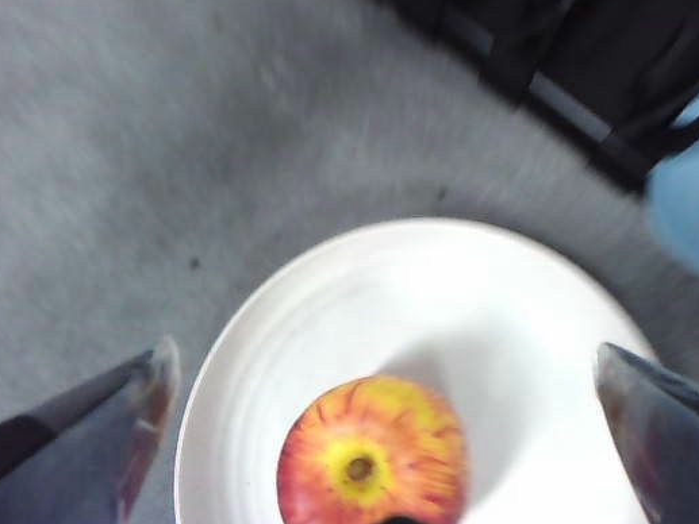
What is the distance that the fingertips are from the plate at (488, 312)? Tell me briefly.
0.135 metres in a straight line.
What's the sideways correction so the jaws line up with the apple at (369, 467)? Tell me briefly.
0.007 metres left or so.
Would the gripper still be short of the apple at (369, 467) after advancing 0.097 metres in the direction it points? True or false?
False.
